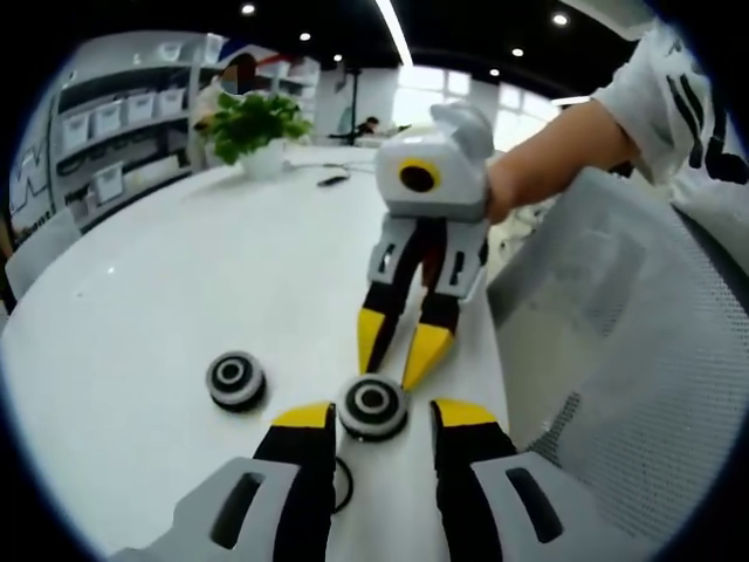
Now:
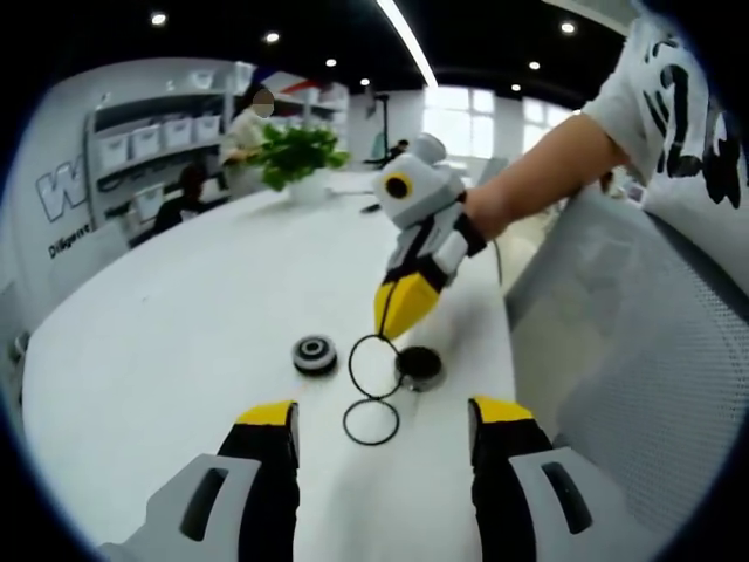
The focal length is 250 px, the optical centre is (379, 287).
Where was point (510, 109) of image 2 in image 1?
[486, 93]
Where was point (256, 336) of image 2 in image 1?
[178, 344]
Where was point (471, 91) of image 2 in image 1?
[446, 73]
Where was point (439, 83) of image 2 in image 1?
[415, 63]
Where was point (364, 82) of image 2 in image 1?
[337, 58]
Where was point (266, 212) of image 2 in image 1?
[219, 188]
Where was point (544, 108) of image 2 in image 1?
[521, 94]
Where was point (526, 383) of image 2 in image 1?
[514, 399]
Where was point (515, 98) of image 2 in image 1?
[492, 83]
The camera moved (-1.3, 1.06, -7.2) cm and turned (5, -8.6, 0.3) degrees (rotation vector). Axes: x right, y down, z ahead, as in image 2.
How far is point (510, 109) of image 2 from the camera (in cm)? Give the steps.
Match in image 1: (486, 93)
Lens distortion: too large to triangulate
Depth ≈ 323.4 cm
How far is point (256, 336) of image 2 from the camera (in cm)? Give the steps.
Match in image 1: (178, 344)
Lens distortion: too large to triangulate
Depth ≈ 25.7 cm
